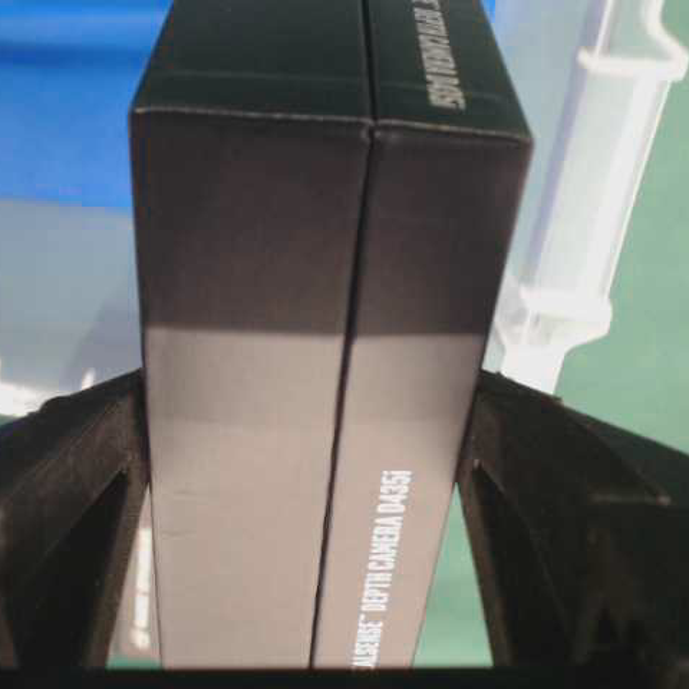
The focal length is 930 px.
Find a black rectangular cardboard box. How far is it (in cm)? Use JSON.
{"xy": [332, 147], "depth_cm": 10.8}
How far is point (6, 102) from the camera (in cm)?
37.0
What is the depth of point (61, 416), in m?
0.123
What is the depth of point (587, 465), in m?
0.103
